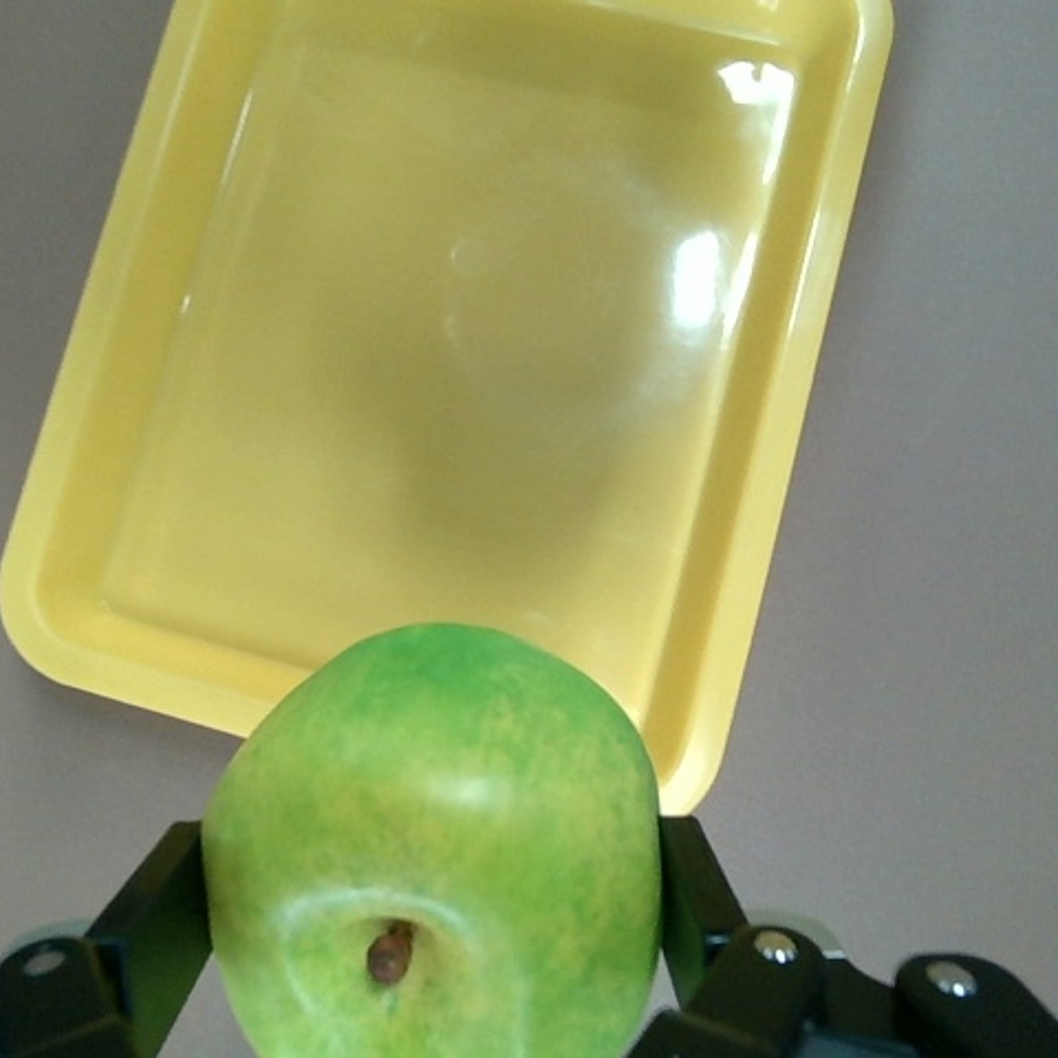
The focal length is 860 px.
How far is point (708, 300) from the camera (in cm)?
32.4
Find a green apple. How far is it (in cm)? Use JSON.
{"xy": [430, 836], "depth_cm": 12.3}
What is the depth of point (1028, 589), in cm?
31.0
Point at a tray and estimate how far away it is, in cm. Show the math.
Position in the image: (450, 320)
Opposite edges: (95, 259), (801, 422)
Span in pixels = √((801 - 95)² + (422 - 259)²) = 725 px
Actual span ≈ 25.9 cm
Distance from the camera = focal length · actual span / span in pixels = 860 · 25.9 / 725 = 30.7 cm
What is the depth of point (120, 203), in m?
0.311
